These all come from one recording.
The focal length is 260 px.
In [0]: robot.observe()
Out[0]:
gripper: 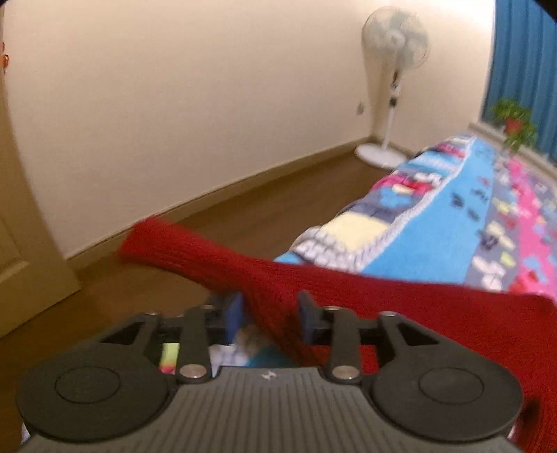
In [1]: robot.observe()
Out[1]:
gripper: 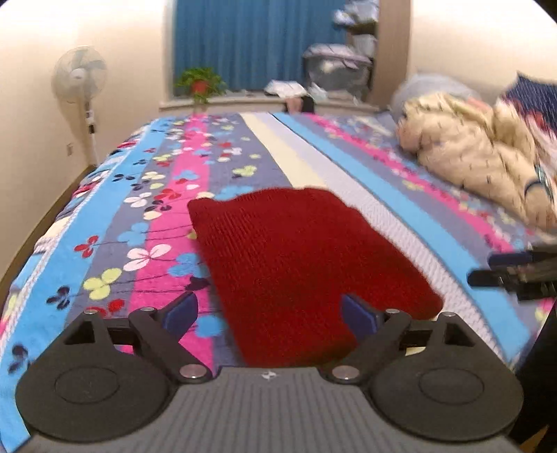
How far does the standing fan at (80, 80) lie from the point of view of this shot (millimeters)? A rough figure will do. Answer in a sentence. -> The z-distance from the camera to the standing fan at (80, 80) is 1194 mm.
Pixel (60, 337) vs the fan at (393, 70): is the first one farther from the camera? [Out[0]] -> no
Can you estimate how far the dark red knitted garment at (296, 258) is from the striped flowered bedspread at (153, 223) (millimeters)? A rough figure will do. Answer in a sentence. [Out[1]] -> The actual distance between the striped flowered bedspread at (153, 223) and the dark red knitted garment at (296, 258) is close to 330 mm.
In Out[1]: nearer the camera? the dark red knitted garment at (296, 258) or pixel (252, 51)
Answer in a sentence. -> When the dark red knitted garment at (296, 258) and pixel (252, 51) are compared by distance to the camera, the closer is the dark red knitted garment at (296, 258).
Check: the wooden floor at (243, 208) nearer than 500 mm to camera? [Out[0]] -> no
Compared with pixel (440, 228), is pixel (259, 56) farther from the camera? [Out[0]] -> yes
